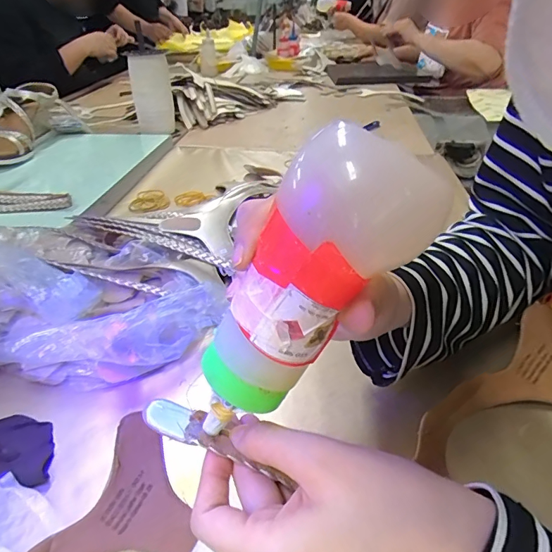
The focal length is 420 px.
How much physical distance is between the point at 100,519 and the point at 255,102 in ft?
3.33

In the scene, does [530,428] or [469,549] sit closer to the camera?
[469,549]

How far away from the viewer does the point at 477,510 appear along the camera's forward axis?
169 mm

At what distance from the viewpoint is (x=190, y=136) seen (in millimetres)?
880

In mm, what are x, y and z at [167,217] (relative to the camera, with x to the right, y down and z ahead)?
(-130, -69, 493)

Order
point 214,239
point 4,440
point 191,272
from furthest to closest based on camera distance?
point 214,239 > point 191,272 > point 4,440

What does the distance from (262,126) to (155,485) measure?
0.86 m

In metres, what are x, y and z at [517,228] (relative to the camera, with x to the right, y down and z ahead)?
(0.191, -0.038, 0.346)

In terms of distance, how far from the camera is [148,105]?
823mm

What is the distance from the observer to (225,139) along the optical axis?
2.835 ft

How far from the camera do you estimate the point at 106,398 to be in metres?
0.33

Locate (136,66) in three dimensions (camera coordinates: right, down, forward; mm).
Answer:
(-270, -405, 789)

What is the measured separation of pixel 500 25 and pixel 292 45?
703 mm

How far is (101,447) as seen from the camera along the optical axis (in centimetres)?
29.6

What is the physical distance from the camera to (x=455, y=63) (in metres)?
1.26

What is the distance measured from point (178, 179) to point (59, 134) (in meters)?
0.31

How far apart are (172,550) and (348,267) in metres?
0.20

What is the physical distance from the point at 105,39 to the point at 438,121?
1.03m

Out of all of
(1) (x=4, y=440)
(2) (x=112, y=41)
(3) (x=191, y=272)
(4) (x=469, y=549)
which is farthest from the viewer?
(2) (x=112, y=41)

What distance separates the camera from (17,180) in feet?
2.26

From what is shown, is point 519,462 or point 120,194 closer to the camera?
point 519,462

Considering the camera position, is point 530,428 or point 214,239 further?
point 214,239

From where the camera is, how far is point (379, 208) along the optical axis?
158 millimetres
